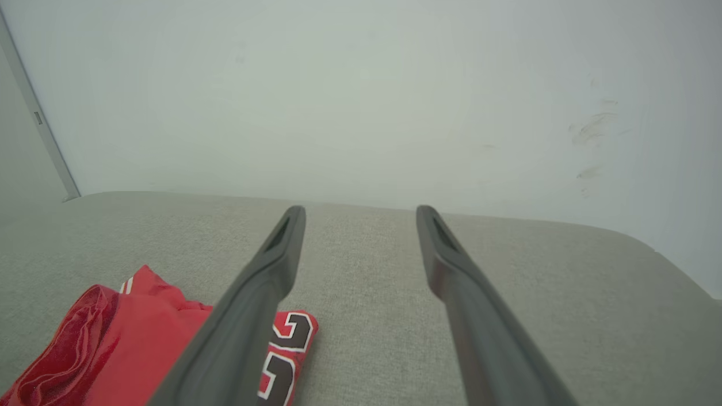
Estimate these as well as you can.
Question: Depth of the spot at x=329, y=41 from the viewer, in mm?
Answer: 566 mm.

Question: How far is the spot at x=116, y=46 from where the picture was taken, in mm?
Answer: 657 mm.

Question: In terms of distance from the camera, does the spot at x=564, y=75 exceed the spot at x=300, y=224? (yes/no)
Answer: Yes.

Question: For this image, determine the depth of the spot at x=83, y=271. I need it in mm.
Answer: 337 mm.

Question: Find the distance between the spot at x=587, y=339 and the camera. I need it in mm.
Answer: 249 mm.

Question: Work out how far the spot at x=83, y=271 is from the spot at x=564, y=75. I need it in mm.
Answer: 822 mm.

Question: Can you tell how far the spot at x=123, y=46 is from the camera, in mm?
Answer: 653 mm.

